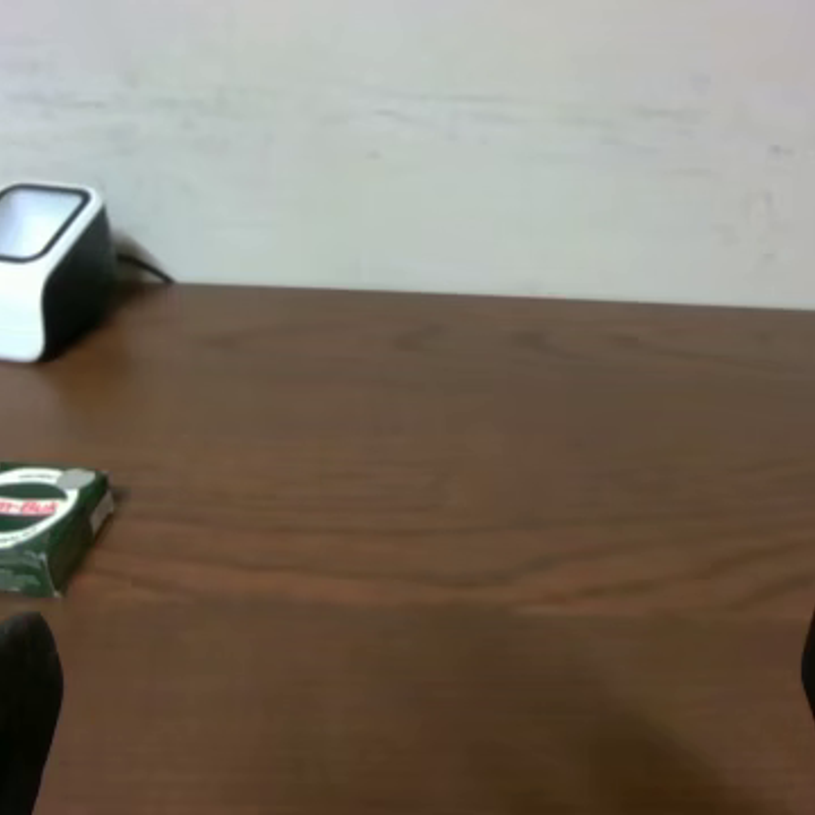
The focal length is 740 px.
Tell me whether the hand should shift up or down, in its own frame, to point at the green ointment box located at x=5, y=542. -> down
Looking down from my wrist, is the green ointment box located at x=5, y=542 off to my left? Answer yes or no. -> yes
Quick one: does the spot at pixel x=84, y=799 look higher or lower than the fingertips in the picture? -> lower
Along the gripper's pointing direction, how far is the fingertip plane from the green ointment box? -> 18.6 cm
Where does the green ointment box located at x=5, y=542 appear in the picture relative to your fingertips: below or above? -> above
